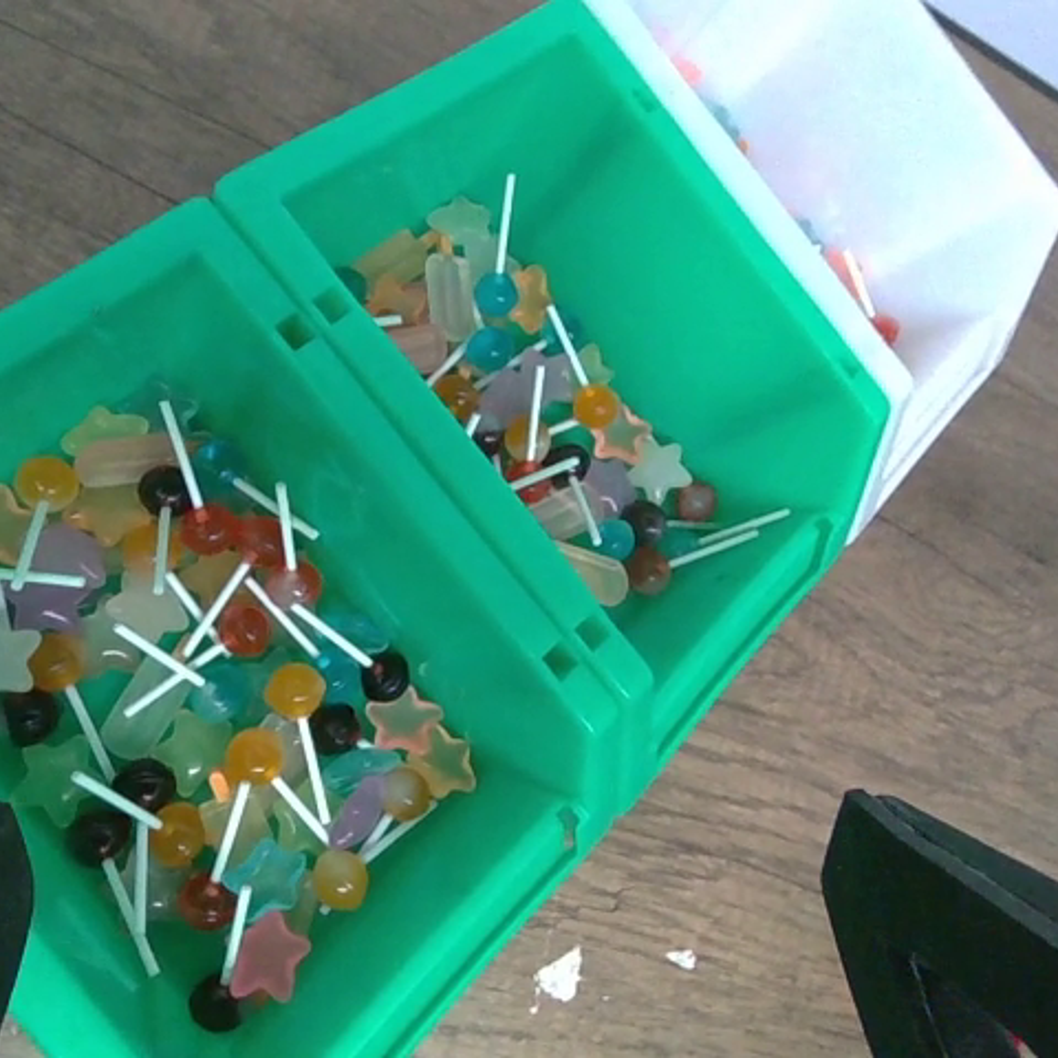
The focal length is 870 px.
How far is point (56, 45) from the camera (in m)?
0.26
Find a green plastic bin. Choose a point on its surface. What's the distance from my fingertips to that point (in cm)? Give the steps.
Where the fingertips would meet: pixel (428, 851), depth ≈ 9.5 cm
Green plastic bin: pixel (726, 353), depth ≈ 25.1 cm
Forward = object depth - fingertip depth = 25.1 - 9.5 = 15.6 cm
Right of the fingertips ≈ 8.8 cm
Down from the fingertips ≈ -8.8 cm
Total distance = √(forward² + right² + down²) = √(15.6² + 8.8² + (-8.8)²) = 20.0 cm
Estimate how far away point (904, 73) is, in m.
0.28
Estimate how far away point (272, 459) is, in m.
0.22
